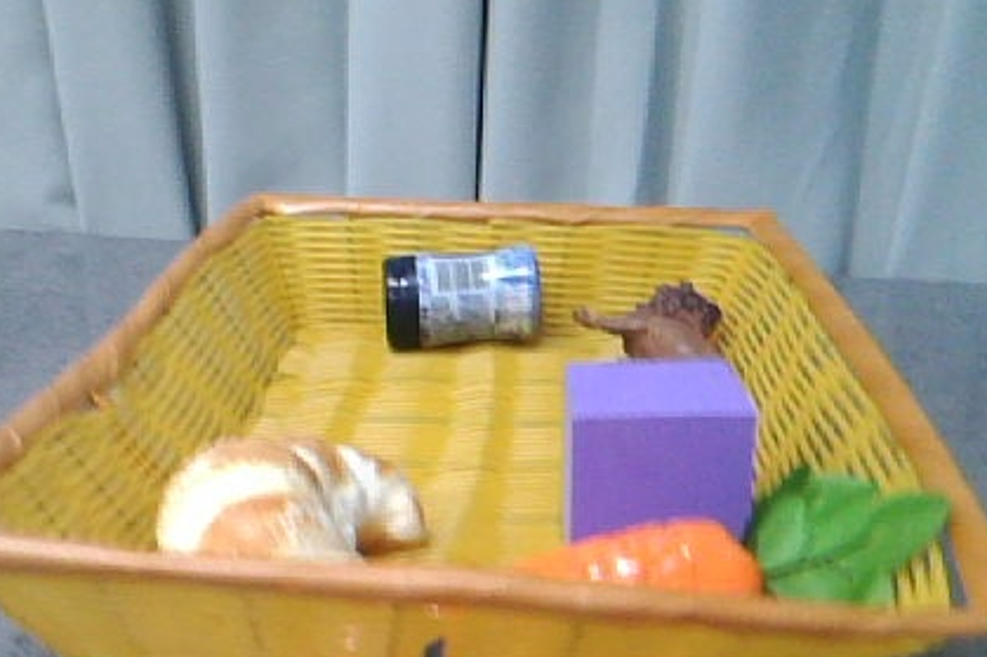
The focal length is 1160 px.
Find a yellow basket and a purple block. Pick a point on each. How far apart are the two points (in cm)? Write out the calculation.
Yellow basket: pixel (255, 337), depth ≈ 57.0 cm
Purple block: pixel (660, 427), depth ≈ 37.6 cm
Gap in the image plane ≈ 16.2 cm
Depth gap = 57.0 − 37.6 = 19.4 cm
Distance = √(gap in the image plane² + depth gap²) = √(16.2² + 19.4²) = 25.3 cm
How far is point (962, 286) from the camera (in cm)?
72.6
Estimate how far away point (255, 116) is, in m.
0.77
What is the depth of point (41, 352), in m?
0.63
